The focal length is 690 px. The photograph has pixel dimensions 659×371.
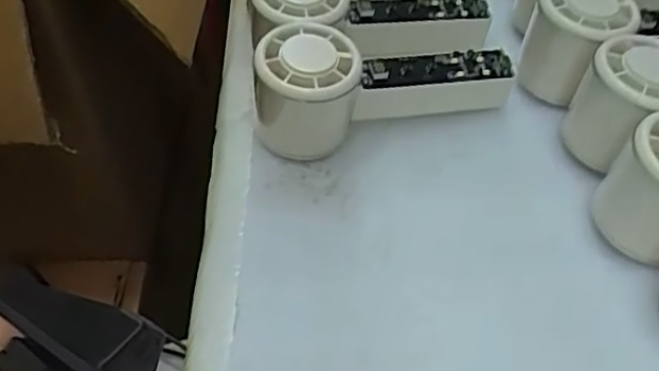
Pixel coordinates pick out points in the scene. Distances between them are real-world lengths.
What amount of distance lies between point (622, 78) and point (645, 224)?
0.075 meters

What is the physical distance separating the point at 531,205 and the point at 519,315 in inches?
2.52

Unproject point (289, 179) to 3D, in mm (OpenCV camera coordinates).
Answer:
(-22, -3, 384)

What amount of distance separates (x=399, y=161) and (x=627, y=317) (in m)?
0.141

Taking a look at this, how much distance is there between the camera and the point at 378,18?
0.418 metres

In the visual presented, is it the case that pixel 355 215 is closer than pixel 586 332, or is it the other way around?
pixel 586 332

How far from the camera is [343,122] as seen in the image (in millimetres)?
386

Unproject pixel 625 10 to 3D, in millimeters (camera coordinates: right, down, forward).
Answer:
(169, -100, 394)

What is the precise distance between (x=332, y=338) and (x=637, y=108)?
0.190m

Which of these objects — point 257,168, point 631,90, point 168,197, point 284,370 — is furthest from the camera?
point 168,197

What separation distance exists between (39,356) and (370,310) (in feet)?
0.482

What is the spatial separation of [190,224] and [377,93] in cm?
40.7

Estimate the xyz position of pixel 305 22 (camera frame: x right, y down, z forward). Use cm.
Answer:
(-1.3, -8.8, 37.4)

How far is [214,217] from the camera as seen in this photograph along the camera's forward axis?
14.51 inches

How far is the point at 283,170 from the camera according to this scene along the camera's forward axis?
0.387m

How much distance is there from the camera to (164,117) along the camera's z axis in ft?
2.111

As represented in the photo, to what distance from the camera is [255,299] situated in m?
0.332

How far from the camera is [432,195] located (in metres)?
0.371

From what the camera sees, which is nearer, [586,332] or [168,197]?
[586,332]

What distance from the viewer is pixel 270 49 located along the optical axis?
0.360 m

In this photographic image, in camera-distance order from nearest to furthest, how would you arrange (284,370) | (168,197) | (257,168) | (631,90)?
(284,370), (631,90), (257,168), (168,197)

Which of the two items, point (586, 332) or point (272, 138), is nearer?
point (586, 332)

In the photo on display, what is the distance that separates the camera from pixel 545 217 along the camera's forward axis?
1.196 ft
